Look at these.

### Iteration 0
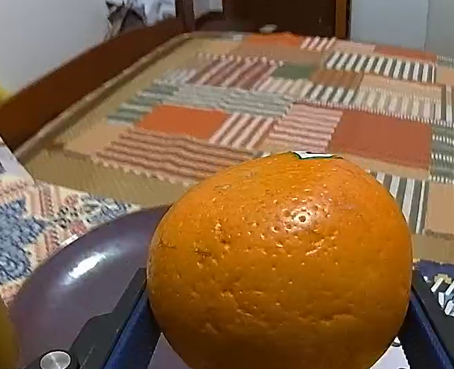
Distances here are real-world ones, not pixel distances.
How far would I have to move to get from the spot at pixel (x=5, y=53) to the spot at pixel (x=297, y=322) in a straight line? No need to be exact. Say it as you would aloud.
One hundred sixty-one centimetres.
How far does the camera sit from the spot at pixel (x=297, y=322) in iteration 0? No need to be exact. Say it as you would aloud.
Eight centimetres.
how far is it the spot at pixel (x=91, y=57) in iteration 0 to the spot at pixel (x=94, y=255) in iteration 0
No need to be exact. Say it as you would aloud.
Eighty-three centimetres.

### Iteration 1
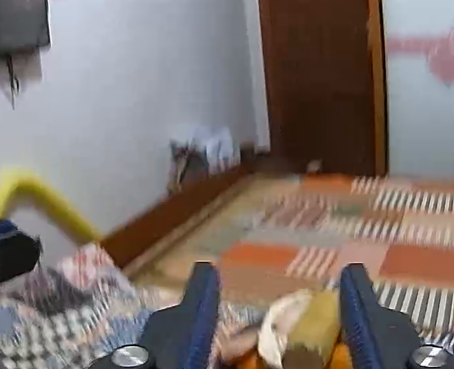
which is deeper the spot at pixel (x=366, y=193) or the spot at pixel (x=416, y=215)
The spot at pixel (x=366, y=193).
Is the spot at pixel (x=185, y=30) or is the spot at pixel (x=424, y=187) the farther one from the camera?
The spot at pixel (x=185, y=30).
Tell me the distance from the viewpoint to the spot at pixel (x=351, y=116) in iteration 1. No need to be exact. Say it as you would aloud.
Two hundred seventy-seven centimetres.
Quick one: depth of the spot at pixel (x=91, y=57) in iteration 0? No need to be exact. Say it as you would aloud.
Ninety-seven centimetres.
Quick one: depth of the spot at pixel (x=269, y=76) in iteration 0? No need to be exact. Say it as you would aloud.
One hundred centimetres.
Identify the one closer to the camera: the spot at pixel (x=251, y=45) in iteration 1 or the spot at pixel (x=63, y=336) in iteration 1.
The spot at pixel (x=63, y=336) in iteration 1.
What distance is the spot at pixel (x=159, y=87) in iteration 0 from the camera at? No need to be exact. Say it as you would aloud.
One hundred centimetres.
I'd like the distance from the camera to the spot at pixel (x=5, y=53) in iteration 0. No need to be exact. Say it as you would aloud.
One hundred thirty-six centimetres.
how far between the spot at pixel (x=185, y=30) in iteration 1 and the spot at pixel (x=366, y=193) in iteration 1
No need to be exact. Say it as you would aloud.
One hundred forty-seven centimetres.
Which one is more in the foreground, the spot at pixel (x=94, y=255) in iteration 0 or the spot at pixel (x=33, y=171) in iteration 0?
The spot at pixel (x=94, y=255) in iteration 0.
